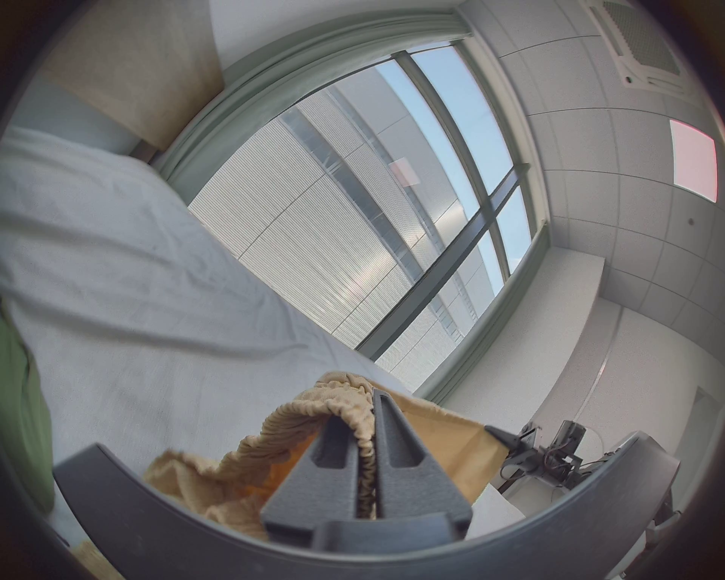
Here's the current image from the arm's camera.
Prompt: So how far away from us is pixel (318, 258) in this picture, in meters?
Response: 1.061 meters.

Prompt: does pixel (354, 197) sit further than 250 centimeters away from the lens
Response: No.

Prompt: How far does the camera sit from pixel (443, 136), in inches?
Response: 46.3 inches.

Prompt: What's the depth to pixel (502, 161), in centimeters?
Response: 153.5 centimeters.

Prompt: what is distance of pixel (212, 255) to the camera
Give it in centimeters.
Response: 53.2 centimeters.

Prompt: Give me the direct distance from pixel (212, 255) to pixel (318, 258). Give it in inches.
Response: 23.1 inches.

